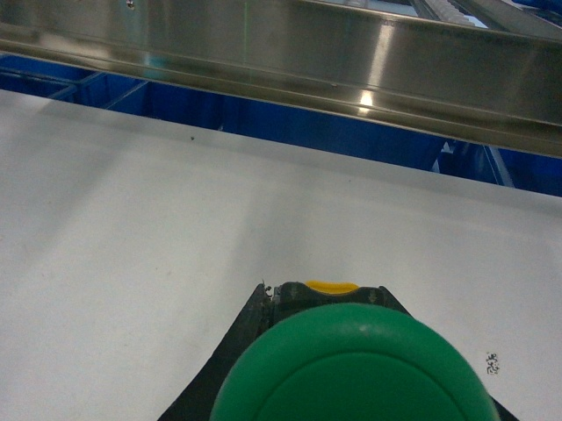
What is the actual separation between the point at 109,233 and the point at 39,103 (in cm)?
26.7

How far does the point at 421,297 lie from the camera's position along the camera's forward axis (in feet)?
1.064

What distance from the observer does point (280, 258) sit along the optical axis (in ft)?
1.117

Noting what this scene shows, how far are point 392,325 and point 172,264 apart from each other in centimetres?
29.1

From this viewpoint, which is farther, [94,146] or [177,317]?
[94,146]

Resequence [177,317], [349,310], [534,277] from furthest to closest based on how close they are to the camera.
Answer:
1. [534,277]
2. [177,317]
3. [349,310]

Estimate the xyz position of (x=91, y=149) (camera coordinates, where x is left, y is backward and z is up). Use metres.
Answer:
(0.235, -0.421, 0.082)

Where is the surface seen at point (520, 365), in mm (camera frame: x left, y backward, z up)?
(-191, -288, -122)

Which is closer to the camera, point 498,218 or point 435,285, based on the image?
point 435,285

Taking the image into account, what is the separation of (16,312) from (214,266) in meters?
0.160

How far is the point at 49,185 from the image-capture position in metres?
0.379

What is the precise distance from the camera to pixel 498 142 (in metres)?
0.356

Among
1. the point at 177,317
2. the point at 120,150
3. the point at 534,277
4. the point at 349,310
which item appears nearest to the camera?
the point at 349,310

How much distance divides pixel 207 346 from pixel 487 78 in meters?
0.339

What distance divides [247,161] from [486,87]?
0.261 meters

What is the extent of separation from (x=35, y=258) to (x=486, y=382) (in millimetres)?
390

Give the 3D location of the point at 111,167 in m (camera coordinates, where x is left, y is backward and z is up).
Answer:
(0.203, -0.405, 0.058)

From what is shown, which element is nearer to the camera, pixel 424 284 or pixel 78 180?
pixel 424 284

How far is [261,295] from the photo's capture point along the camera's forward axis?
8.9 cm

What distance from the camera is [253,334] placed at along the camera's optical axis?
0.076 meters

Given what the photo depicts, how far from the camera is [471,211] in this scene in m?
0.405

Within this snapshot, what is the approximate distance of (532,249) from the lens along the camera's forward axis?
1.232 feet

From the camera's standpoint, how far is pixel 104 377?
25.5cm
